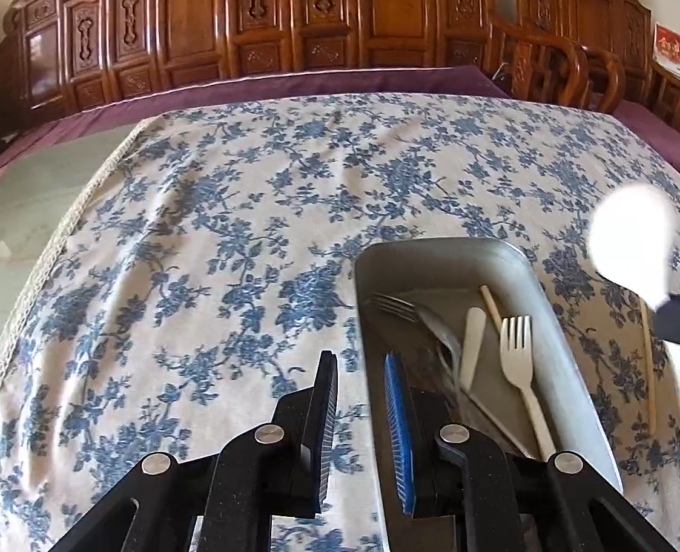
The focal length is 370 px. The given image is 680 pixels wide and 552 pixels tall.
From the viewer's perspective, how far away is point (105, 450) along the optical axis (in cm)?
19.9

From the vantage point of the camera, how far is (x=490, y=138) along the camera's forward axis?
0.479 m

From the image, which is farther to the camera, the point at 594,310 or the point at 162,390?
the point at 594,310

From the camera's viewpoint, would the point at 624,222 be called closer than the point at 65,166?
Yes

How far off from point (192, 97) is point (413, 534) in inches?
46.45

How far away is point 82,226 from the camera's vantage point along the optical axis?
370 mm

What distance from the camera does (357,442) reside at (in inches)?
8.21

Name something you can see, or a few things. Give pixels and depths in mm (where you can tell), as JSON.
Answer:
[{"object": "cream fork", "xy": [521, 370], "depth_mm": 221}, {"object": "cream knife", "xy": [472, 342], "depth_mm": 243}, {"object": "spoon", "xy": [634, 246], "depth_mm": 127}, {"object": "tablecloth", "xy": [241, 234], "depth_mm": 345}, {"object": "metal fork", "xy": [398, 310], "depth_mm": 272}, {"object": "glass-topped table", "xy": [0, 234]}]

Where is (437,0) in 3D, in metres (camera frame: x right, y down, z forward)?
(0.315, -0.934, 0.974)

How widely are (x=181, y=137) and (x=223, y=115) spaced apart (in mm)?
95

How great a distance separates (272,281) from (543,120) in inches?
21.92

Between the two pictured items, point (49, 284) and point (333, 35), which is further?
point (333, 35)

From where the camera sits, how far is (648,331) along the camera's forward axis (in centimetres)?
23.7

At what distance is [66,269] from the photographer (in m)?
0.321

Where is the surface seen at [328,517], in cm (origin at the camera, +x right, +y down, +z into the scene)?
(-0.8, 13.4, 17.6)

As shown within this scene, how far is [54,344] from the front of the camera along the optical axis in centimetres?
25.3

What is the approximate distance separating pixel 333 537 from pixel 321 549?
0.010m

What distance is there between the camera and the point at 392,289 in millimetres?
277
